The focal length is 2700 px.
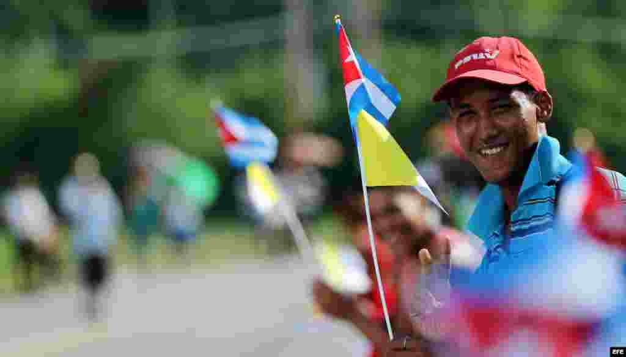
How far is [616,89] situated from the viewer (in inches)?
2080

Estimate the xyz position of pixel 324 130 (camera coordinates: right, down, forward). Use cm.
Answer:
(29, -115, 6481)

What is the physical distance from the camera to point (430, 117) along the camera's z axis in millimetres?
66625

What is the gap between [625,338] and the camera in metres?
5.14

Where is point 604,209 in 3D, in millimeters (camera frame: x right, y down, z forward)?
(539, 57, 4977)

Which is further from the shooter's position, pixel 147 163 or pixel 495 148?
pixel 147 163

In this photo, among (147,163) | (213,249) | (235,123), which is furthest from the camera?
(213,249)

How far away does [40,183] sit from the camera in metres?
65.1

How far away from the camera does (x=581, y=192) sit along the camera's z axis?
16.8 feet

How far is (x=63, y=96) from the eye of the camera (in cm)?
6894

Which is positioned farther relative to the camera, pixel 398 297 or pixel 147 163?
pixel 147 163

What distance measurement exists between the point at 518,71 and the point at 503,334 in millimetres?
826

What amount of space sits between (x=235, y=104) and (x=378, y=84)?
66.9 meters

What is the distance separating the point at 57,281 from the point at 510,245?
1217 inches

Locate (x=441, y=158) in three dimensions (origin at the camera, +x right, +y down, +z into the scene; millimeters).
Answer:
(1082, -168, 22781)

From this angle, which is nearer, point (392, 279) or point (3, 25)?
point (392, 279)

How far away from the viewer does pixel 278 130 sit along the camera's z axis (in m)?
69.3

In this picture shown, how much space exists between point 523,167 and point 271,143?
17.0ft

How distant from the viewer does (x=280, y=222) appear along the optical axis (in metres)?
40.7

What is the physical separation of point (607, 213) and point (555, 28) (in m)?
73.1

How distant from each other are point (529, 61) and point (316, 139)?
45.2ft

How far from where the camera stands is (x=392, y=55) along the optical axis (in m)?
76.4

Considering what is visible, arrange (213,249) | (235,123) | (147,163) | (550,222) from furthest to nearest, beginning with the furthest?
(213,249)
(147,163)
(235,123)
(550,222)
